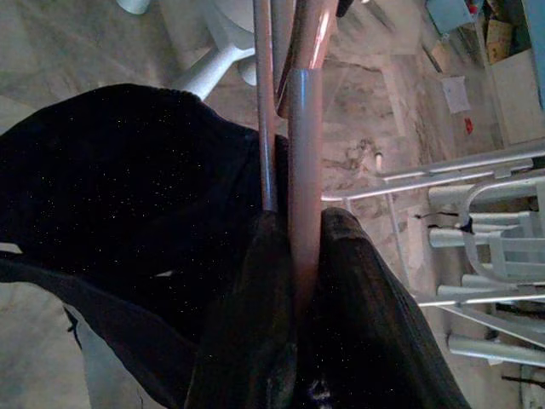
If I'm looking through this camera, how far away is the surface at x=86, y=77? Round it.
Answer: Around 0.75 m
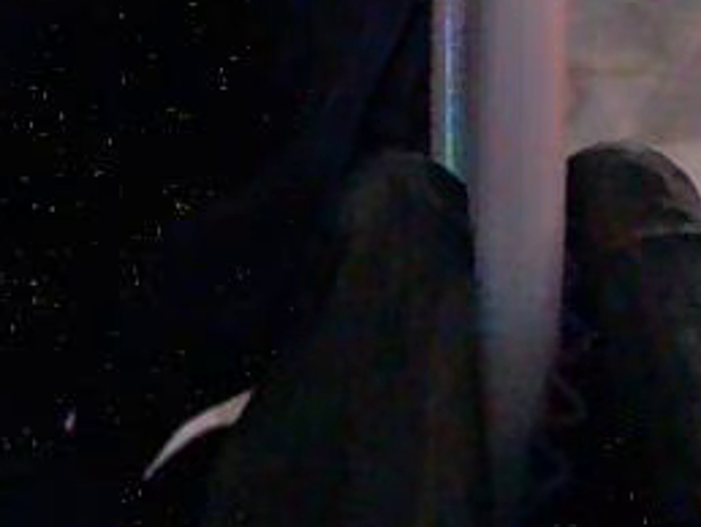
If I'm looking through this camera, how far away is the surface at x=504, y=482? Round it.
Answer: Around 0.07 m
